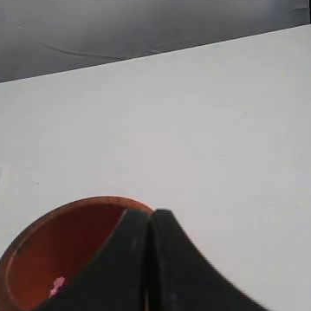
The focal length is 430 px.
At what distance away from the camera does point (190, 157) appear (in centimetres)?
45.7

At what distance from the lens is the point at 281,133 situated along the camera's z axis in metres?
0.468

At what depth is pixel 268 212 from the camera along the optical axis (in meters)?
0.375

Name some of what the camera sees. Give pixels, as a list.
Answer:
- mortar [52, 256]

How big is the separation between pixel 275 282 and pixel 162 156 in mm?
191

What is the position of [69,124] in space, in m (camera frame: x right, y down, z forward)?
(-0.113, -0.041, 0.556)

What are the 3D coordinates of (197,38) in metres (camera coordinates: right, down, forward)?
(0.075, -0.212, 0.770)

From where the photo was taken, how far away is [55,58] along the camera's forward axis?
794 mm

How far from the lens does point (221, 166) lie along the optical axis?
17.20 inches

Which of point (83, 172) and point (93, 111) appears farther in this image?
point (93, 111)

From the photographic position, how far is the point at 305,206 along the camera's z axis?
375mm

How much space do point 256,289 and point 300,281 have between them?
0.032m

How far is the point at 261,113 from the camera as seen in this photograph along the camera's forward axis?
0.507 meters

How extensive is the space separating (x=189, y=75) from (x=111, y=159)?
20.9 cm

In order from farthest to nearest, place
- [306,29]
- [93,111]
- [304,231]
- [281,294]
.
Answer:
[306,29] > [93,111] > [304,231] > [281,294]

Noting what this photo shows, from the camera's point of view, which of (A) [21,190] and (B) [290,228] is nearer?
(B) [290,228]

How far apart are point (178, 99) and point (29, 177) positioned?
0.722 feet

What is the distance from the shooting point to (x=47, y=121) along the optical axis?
1.877 ft
